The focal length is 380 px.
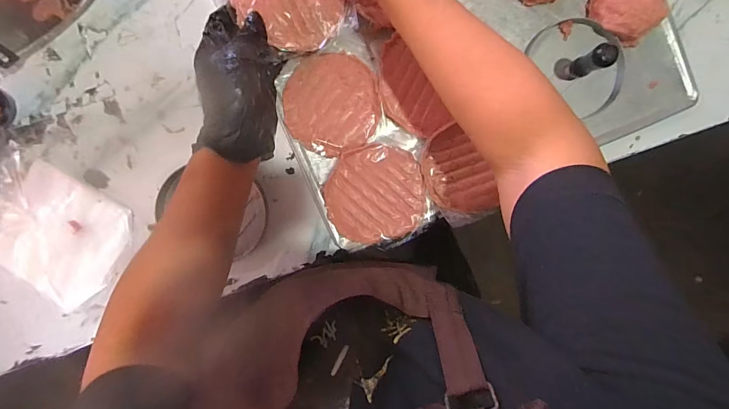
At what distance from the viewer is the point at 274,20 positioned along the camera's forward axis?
1.232 feet

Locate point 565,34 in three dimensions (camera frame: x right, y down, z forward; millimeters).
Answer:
(225, -191, 411)

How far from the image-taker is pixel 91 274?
1.439 feet

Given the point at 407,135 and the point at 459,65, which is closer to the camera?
the point at 459,65

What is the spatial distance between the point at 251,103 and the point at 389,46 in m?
0.168

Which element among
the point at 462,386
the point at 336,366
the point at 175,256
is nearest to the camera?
the point at 462,386

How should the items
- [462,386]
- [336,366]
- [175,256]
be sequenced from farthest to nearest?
[175,256] > [336,366] > [462,386]

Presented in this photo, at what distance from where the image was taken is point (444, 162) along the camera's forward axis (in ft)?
1.383

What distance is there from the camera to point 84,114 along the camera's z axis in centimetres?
43.1

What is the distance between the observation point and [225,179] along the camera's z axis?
33.8 centimetres

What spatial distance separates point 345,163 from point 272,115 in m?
0.098

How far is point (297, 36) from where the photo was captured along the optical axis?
38.5 centimetres

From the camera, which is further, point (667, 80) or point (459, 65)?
point (667, 80)

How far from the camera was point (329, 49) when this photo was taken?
1.347ft

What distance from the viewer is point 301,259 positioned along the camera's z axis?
0.445 metres

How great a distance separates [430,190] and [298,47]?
207 millimetres

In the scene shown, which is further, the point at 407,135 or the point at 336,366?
the point at 407,135

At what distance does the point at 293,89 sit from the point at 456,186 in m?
0.210

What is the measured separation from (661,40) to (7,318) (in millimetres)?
803

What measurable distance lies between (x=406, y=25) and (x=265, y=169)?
0.220 metres

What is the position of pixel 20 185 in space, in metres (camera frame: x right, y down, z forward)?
(-0.377, -0.022, 0.430)

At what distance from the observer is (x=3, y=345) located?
0.449 meters

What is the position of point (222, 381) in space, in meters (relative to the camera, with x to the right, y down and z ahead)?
(-0.100, 0.125, 0.276)
